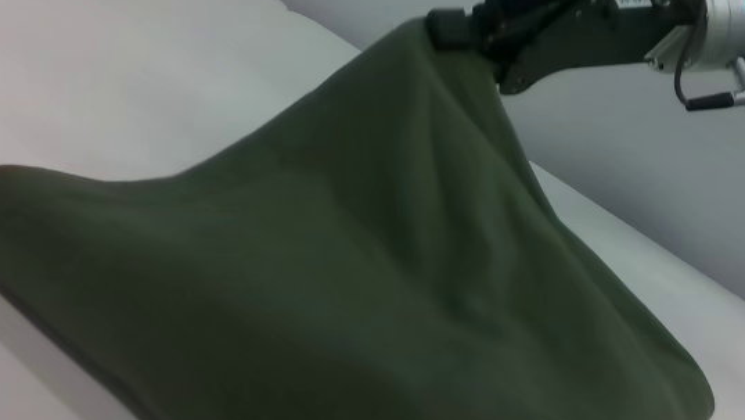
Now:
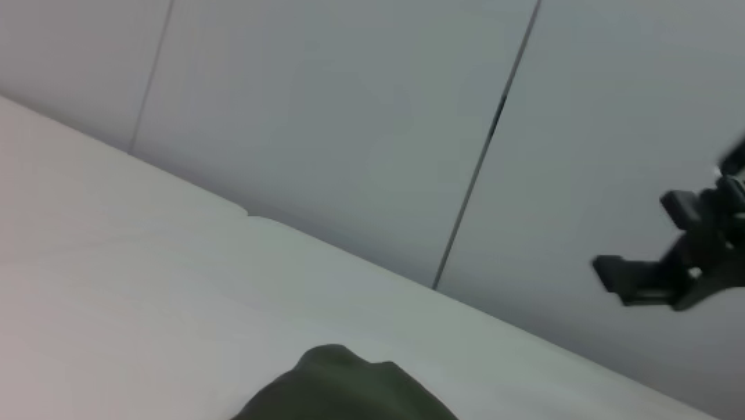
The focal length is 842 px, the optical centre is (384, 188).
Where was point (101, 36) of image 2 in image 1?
out of view
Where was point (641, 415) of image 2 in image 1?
[646, 262]
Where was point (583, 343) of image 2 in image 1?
[601, 193]
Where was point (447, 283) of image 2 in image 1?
hidden
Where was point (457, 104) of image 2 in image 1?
out of view
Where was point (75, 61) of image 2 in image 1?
out of view
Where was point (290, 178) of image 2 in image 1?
out of view
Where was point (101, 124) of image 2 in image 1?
out of view
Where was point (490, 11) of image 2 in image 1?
out of view
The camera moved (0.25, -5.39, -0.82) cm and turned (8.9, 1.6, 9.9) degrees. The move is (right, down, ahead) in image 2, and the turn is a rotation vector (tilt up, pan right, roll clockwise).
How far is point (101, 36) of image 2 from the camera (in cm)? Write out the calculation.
Match in image 1: out of view, so can't triangulate
Depth by eye ≈ 99.7 cm
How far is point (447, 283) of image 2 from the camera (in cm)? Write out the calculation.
Match in image 1: hidden, so can't triangulate
Depth by eye ≈ 88.8 cm
